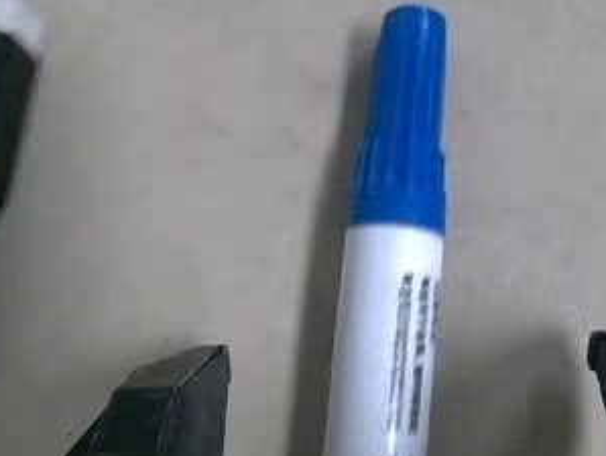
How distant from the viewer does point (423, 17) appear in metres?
0.119

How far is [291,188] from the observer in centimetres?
12.0

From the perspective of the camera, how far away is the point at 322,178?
0.121 meters

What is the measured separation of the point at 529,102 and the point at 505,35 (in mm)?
12

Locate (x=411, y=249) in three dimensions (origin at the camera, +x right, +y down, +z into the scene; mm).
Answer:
(14, 3, 106)

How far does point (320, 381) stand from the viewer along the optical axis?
113 millimetres

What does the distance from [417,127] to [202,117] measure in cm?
3.3

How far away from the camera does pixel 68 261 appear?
11.7 cm

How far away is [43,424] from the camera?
0.365 ft

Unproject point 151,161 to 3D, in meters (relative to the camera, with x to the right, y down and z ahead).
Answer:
(-0.022, -0.010, 0.121)

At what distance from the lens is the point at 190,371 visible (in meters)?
0.089

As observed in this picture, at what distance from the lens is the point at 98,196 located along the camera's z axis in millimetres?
119

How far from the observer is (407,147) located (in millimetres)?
111

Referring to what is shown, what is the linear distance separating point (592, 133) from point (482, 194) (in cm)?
2.0

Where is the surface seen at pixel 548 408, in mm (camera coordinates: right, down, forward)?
(35, 26, 112)

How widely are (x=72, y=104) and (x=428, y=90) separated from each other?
0.173 ft

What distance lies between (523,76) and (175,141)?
5.4 cm
